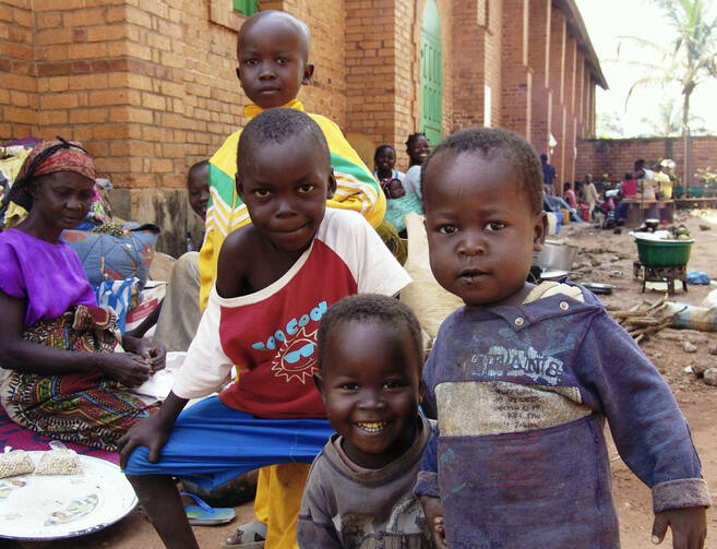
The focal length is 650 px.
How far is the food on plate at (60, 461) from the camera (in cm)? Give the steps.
Endpoints: (34, 468), (81, 468)
True span ≈ 19.3 cm
Span in pixels = 81 - 34 = 47 px
Depth = focal length × true span / span in pixels = 650 × 19.3 / 47 = 266.9 cm
